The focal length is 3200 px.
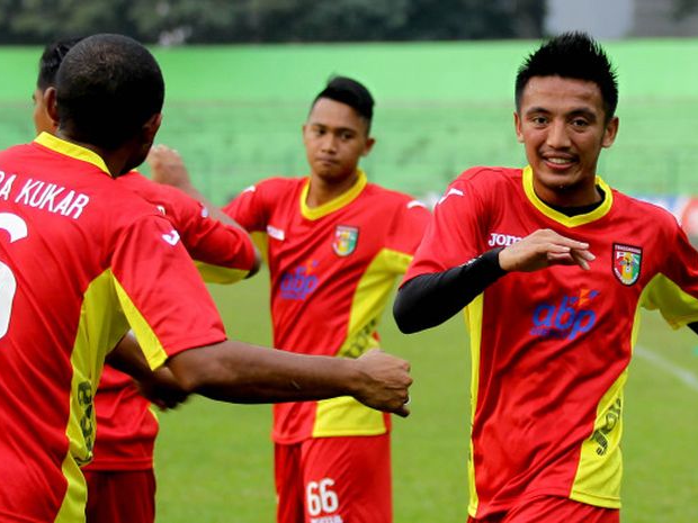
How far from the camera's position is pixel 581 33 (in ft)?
37.0

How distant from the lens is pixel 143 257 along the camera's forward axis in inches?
337

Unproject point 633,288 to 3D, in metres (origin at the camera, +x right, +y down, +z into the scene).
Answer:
(0.99, 0.09, 11.11)

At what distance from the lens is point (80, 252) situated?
8597 mm

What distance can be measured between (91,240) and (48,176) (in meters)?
0.38

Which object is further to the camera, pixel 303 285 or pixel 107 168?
pixel 303 285

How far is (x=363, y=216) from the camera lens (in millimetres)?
15859

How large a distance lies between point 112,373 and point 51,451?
13.0 feet

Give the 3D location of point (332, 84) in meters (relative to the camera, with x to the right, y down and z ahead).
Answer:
(-0.08, -0.92, 16.59)

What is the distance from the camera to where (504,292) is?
35.7 feet

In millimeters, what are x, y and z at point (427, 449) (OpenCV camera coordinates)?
(642, 1543, 26263)

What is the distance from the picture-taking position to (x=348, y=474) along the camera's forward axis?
49.2ft

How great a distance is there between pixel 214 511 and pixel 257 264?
8.02 m

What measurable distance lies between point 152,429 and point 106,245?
439 centimetres

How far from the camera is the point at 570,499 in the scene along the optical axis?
10.8 meters

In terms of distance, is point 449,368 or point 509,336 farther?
point 449,368

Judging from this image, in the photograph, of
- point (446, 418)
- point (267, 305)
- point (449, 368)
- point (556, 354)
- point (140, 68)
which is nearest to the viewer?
point (140, 68)

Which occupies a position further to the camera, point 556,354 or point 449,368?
point 449,368

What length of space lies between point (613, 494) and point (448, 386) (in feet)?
73.5

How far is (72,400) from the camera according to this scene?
8918 millimetres

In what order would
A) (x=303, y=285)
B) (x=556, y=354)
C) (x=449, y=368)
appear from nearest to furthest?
(x=556, y=354)
(x=303, y=285)
(x=449, y=368)

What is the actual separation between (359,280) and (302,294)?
1.13ft

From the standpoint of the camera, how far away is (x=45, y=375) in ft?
28.5
